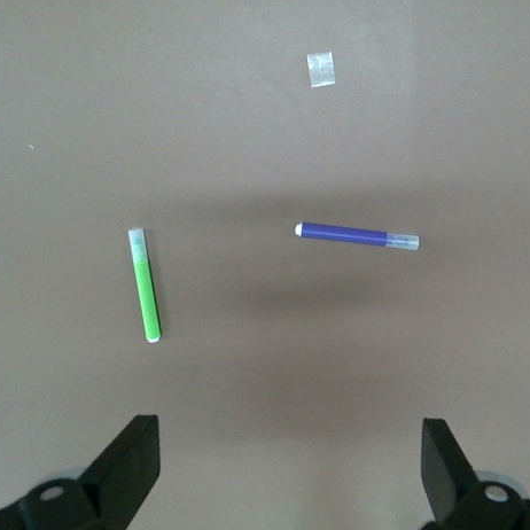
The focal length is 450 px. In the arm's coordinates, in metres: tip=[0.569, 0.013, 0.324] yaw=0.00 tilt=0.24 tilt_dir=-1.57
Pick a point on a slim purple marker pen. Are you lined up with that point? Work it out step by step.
Slim purple marker pen: at (310, 231)
Where the gripper would land: (309, 218)
Error right in the image ≈ 0.001 m
Error up in the image ≈ -0.013 m
Image right, in the arm's axes = (cos(yaw), sin(yaw)) = (cos(0.00), sin(0.00)) = (1.000, 0.000)
Image up, in the arm's axes = (-sin(yaw), cos(yaw)) = (0.000, 1.000)
Move = error right × image right + error up × image up = 0.001 × (1.000, 0.000) + (-0.013) × (0.000, 1.000) = (0.001, -0.013) m
Target = tip + move = (0.569, 0.013) + (0.001, -0.013) = (0.570, 0.000) m
Length of the move = √(0.001² + (-0.013)²) = 0.013 m
Lined up (within 0.02 m)? 0.013 < 0.02, so yes
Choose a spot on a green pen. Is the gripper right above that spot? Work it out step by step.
Green pen: at (149, 312)
Where the gripper would land: (309, 218)
Error right in the image ≈ -0.183 m
Error up in the image ≈ -0.102 m
Image right, in the arm's axes = (cos(yaw), sin(yaw)) = (cos(0.00), sin(0.00)) = (1.000, 0.000)
Image up, in the arm's axes = (-sin(yaw), cos(yaw)) = (0.000, 1.000)
Move = error right × image right + error up × image up = -0.183 × (1.000, 0.000) + (-0.102) × (0.000, 1.000) = (-0.183, -0.102) m
Target = tip + move = (0.569, 0.013) + (-0.183, -0.102) = (0.386, -0.089) m
Length of the move = √((-0.183)² + (-0.102)²) = 0.210 m
Lined up (within 0.02 m)? 0.210 ≥ 0.02, so no
